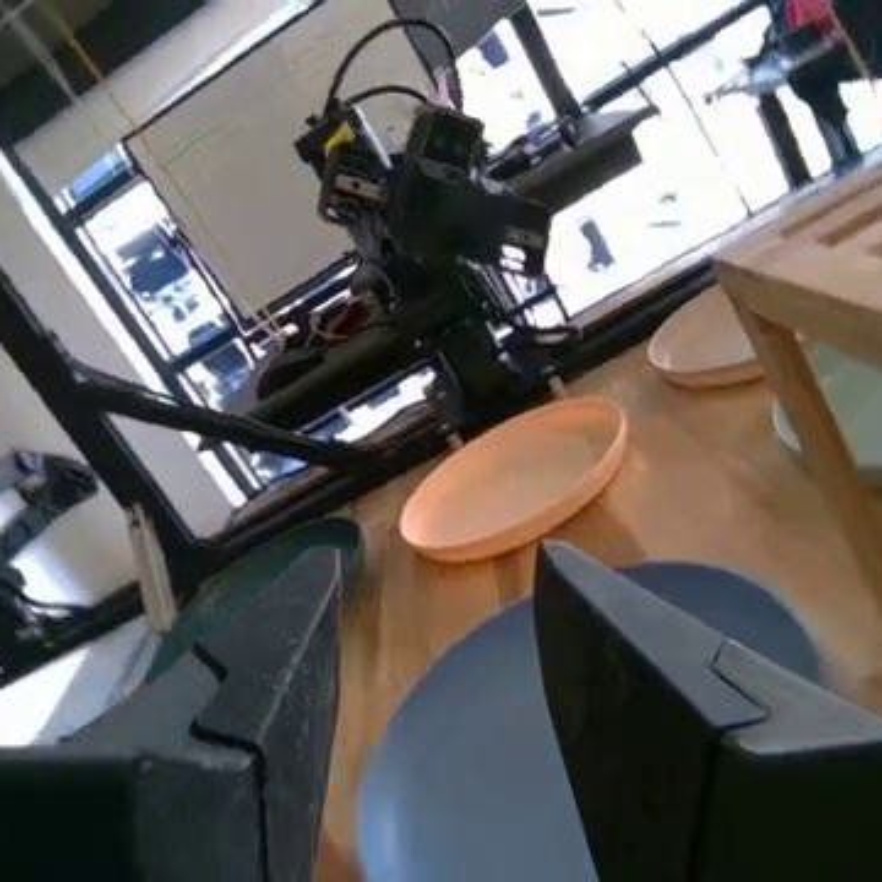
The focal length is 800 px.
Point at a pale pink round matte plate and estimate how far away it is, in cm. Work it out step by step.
Position in the image: (535, 469)
Opposite edges: (415, 547), (623, 417)
Span in pixels = sqrt((623 - 415)^2 + (547 - 417)^2) = 245 px
Physical span: about 18.0 cm
Depth = focal length * physical span / span in pixels = 800 * 18.0 / 245 = 58.8 cm
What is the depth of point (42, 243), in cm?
359.6
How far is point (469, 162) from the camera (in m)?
0.607
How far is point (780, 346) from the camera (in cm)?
26.4
